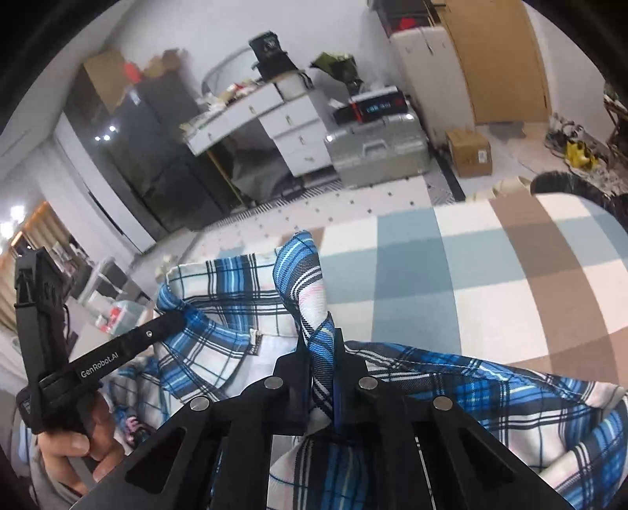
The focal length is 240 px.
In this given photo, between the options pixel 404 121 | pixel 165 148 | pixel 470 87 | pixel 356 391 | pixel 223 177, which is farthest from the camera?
pixel 223 177

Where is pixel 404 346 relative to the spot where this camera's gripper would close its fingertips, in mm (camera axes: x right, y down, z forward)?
(50, 10, 6)

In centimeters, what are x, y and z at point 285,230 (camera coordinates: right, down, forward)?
(-17.8, -20.1, 120.8)

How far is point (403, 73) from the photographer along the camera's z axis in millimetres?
843

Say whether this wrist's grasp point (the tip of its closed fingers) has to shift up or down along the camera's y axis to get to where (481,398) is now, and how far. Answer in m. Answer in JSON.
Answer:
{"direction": "down", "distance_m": 0.031}

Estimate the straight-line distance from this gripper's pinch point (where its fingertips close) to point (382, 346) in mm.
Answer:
40

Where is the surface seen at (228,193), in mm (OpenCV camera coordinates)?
(-701, -577, 1687)

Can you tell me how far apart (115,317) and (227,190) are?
133.0 cm

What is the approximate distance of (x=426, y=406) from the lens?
0.219 ft

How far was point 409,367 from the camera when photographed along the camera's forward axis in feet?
0.400

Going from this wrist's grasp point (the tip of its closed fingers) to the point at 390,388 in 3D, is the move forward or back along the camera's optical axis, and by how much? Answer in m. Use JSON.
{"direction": "back", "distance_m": 0.055}

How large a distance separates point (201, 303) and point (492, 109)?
188.2 cm

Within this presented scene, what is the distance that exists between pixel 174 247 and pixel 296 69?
5.884ft

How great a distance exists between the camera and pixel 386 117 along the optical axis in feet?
2.697

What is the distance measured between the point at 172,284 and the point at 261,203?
4.986 feet

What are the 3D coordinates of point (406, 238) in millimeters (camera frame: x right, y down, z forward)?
(79, -28, 212)

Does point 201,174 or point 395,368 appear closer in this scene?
point 395,368

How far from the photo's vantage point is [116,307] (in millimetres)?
635

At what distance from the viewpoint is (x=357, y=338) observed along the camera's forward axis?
0.167 metres

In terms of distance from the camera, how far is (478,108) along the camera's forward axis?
108.1 cm

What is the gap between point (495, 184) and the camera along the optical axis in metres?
0.741

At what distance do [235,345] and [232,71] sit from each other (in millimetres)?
1848

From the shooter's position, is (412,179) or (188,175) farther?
(188,175)

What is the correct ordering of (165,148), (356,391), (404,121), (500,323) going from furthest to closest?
(165,148)
(404,121)
(500,323)
(356,391)

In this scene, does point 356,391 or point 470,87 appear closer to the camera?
point 356,391

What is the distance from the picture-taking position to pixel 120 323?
575 millimetres

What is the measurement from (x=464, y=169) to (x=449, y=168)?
0.495 feet
